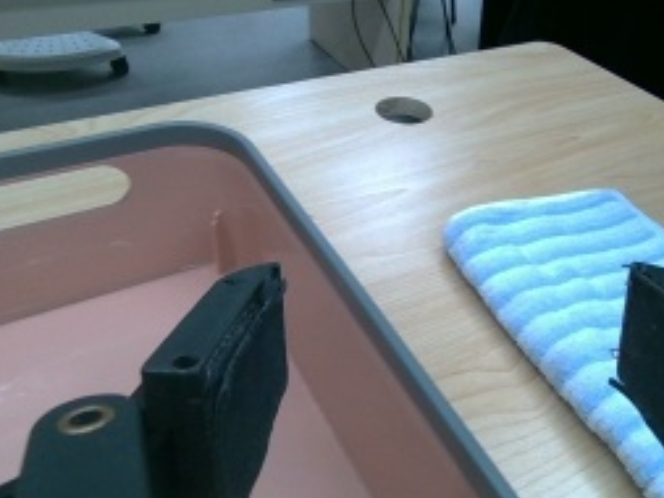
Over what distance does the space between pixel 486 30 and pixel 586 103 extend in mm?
1024

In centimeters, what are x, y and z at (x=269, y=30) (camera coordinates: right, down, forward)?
(-22.3, -79.7, 213.8)

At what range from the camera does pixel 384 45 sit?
1672 millimetres

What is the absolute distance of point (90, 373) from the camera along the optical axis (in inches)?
10.99

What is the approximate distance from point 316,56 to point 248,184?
181.9cm

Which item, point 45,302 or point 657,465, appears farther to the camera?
point 45,302

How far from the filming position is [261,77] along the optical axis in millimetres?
1856

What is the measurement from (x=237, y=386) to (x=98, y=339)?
0.795ft

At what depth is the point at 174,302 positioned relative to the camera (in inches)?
12.28

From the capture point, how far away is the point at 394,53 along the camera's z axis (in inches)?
65.12

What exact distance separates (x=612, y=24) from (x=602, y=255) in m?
1.07

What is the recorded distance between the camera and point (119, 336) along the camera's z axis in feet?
0.97

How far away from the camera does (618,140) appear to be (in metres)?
0.46

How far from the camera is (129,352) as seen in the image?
0.944ft

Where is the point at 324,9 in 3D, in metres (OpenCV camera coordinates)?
(-0.022, -0.806, 1.954)

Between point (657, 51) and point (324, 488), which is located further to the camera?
point (657, 51)

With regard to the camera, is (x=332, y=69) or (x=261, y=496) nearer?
(x=261, y=496)

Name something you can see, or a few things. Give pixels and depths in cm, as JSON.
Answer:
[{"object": "basin", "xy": [363, 336], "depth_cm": 19.8}, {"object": "towel", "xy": [552, 263], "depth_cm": 31.7}]
